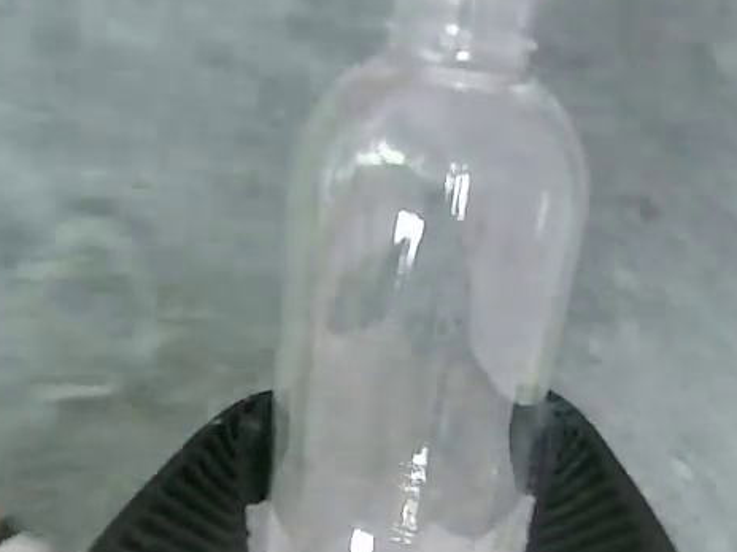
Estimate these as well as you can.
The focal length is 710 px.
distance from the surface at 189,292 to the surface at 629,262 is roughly 0.13 m
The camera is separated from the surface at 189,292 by 0.21 m.
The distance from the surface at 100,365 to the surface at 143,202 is 0.05 m.
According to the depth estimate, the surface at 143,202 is 0.20 m from the camera.
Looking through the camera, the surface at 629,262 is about 0.22 m away.
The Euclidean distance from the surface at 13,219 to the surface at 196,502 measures 0.13 m.
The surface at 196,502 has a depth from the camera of 0.10 m.
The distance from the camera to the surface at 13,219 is 0.20 m.
